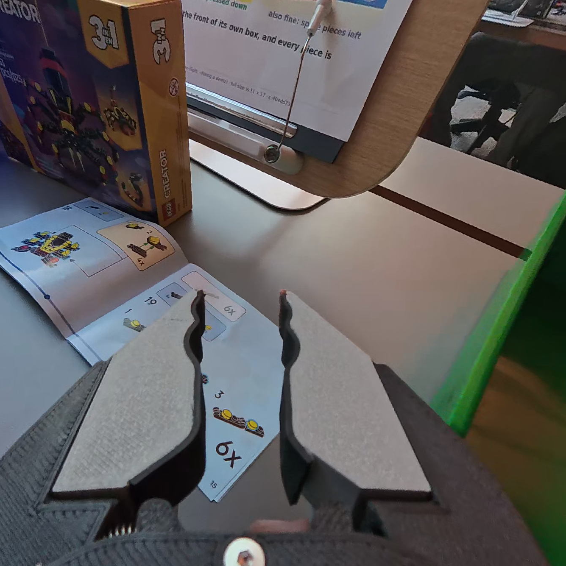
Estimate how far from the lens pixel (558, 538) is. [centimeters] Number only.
16.4

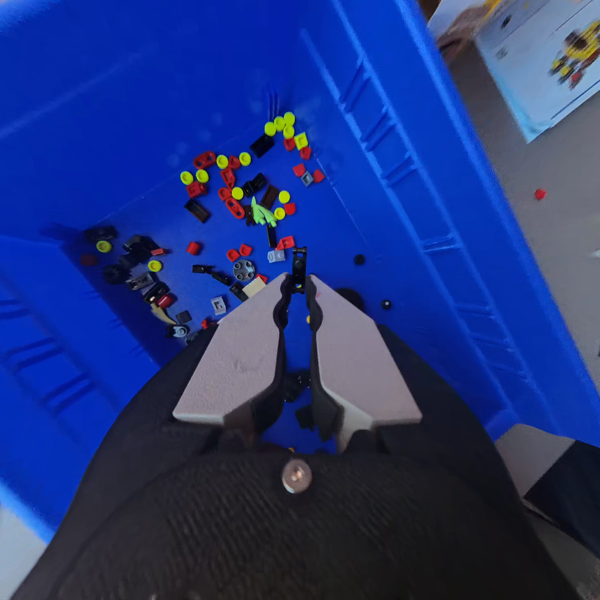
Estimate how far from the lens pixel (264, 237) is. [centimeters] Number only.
18.7

